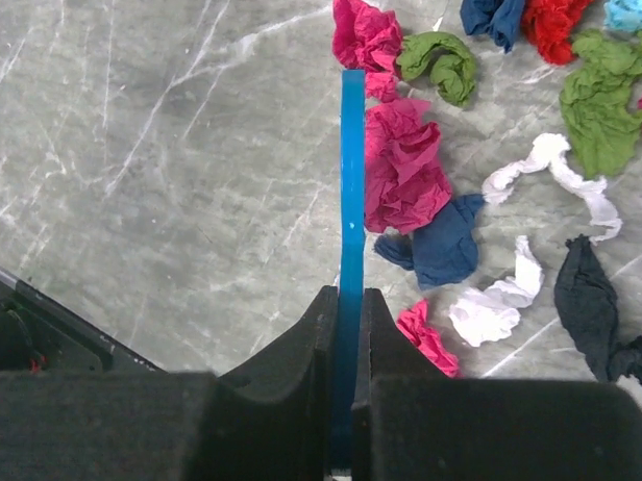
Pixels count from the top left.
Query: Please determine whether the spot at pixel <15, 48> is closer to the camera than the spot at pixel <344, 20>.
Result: No.
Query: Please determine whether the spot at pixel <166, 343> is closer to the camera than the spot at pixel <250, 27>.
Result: No.
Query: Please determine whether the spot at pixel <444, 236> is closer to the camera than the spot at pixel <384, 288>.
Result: Yes.
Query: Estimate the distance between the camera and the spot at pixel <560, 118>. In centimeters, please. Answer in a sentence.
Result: In camera coordinates, the spot at pixel <560, 118> has a depth of 22.8cm.
